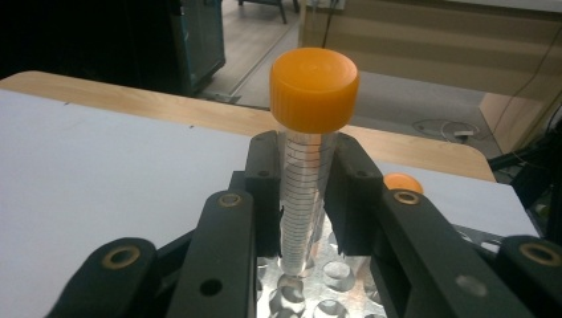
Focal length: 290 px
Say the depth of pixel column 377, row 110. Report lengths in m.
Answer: 1.808 meters.
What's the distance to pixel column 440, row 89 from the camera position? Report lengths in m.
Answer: 2.106 meters.
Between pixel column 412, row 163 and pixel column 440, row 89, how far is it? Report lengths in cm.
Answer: 205.8 centimeters.
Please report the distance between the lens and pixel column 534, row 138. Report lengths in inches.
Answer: 54.3 inches.
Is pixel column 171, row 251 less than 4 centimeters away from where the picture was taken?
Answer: No.
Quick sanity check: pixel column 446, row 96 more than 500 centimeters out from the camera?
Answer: No.
